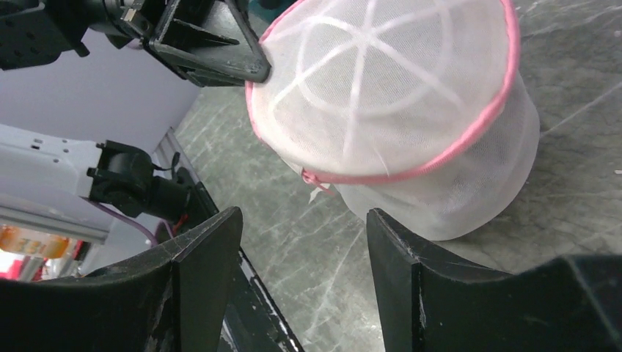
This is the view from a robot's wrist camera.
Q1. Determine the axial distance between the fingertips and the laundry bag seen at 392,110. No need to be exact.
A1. Approx. 5 centimetres.

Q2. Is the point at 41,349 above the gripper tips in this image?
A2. No.

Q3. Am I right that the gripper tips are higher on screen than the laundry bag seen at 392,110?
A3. No.

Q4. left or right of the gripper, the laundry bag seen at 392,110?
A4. Right.

